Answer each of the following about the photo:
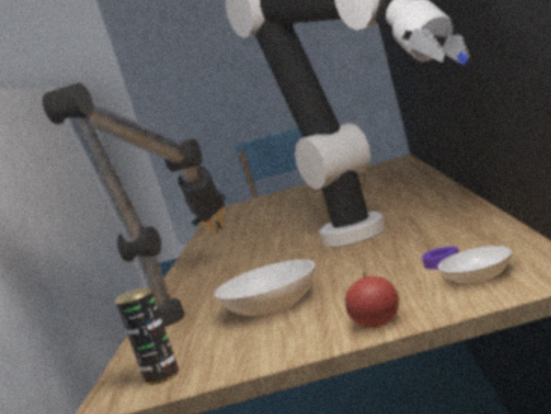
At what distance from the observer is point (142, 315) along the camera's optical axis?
1039mm

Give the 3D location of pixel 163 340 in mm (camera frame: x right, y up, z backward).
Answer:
(-160, -191, -1056)

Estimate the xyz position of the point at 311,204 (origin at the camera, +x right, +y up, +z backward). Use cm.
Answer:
(10.7, 0.6, -218.2)

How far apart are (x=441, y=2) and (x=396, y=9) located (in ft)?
0.98

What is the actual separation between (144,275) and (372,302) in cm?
51.1

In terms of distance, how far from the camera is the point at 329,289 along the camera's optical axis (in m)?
1.27

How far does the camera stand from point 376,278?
39.69 inches

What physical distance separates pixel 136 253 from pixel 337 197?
17.79 inches

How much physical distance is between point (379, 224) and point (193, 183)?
397 mm

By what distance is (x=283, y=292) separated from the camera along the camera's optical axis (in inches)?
46.35

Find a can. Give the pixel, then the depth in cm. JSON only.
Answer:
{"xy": [147, 336], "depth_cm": 104.2}

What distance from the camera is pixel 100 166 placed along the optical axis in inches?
50.05

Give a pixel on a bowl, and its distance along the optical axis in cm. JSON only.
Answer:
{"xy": [474, 262], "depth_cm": 113.7}

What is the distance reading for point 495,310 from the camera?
3.120 feet

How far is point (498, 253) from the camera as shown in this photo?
111.5 centimetres

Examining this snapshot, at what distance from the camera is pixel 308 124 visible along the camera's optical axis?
5.107 feet
